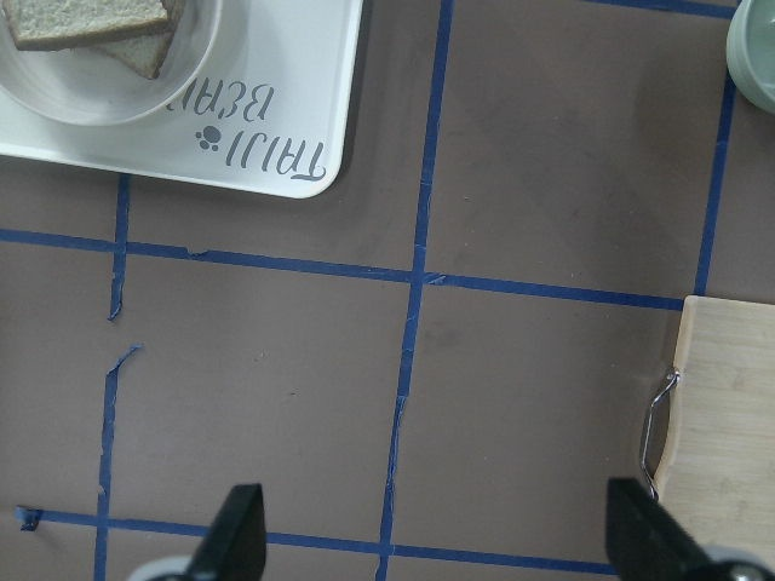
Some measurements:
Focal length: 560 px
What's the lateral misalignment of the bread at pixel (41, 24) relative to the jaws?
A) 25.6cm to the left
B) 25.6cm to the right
A
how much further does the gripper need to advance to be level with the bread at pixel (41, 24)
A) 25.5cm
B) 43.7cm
A
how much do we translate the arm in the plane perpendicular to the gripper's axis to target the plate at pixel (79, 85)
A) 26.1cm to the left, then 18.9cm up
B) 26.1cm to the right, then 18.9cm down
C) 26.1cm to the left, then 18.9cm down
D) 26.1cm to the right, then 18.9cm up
A
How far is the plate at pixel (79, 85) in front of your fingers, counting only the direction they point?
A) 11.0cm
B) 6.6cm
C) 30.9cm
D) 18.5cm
C
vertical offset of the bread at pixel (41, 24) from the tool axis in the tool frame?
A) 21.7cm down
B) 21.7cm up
B
